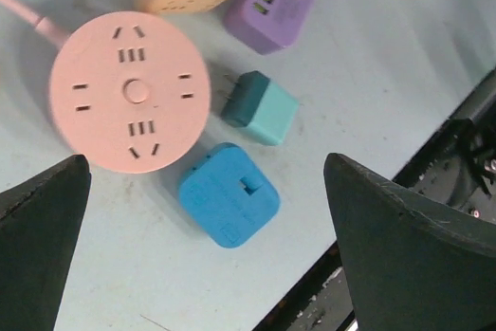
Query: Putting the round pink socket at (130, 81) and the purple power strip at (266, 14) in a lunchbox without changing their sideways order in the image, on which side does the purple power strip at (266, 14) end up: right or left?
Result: right
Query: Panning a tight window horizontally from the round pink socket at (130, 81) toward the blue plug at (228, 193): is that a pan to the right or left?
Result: right
